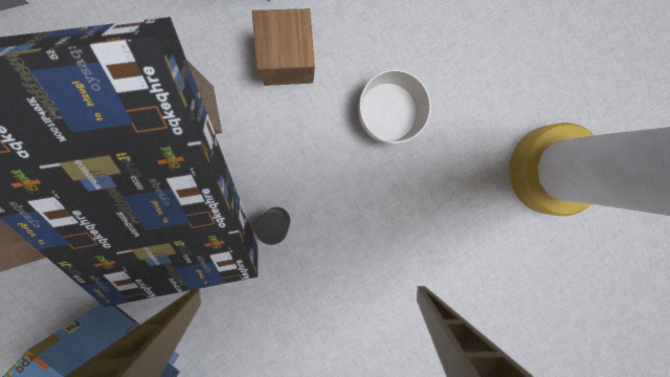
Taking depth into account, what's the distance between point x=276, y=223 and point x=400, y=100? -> 0.163 meters.
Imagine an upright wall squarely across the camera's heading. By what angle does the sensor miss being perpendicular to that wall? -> 6 deg.
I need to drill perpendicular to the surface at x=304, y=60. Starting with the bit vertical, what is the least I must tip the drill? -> 0 deg.
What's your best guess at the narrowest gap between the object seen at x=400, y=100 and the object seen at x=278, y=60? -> 0.044 meters.
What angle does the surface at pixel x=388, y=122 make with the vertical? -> 90 deg.
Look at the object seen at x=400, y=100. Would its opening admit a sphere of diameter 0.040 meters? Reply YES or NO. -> YES.
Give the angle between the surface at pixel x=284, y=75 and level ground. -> 90 deg.
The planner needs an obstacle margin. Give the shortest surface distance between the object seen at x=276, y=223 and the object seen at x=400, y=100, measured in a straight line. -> 0.102 meters.
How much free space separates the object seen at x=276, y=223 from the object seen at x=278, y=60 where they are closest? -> 0.111 meters.
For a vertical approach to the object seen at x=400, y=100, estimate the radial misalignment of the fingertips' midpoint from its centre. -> 0.137 meters.
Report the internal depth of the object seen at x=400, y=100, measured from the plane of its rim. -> 0.025 meters.
